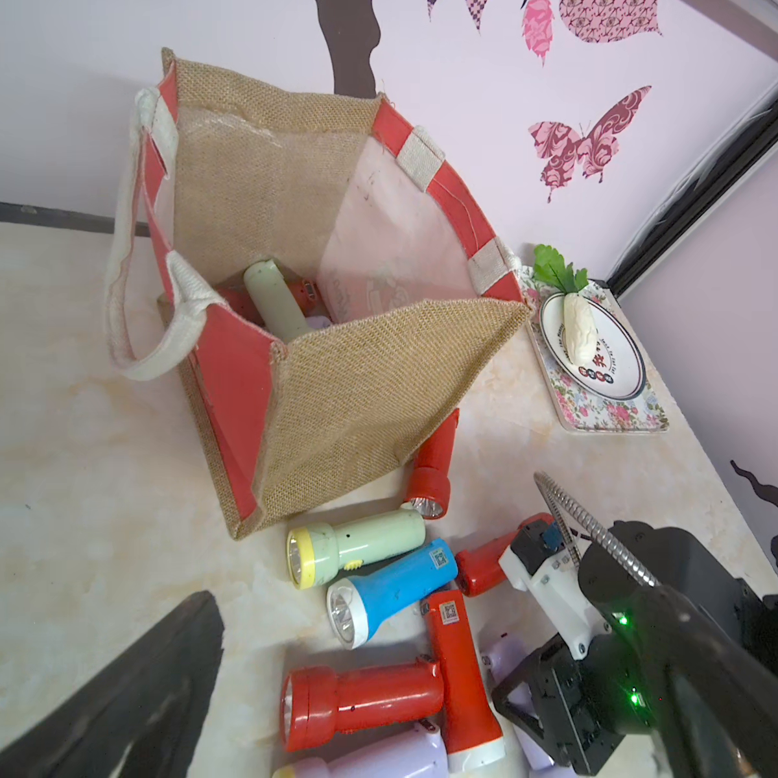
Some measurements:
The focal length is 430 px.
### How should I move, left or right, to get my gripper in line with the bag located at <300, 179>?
left

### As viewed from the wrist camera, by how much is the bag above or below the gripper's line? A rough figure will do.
6 centimetres up

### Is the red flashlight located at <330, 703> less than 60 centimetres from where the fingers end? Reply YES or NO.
YES

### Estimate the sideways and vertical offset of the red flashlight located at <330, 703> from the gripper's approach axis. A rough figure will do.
6 centimetres left, 24 centimetres down

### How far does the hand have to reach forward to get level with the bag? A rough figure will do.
approx. 35 centimetres

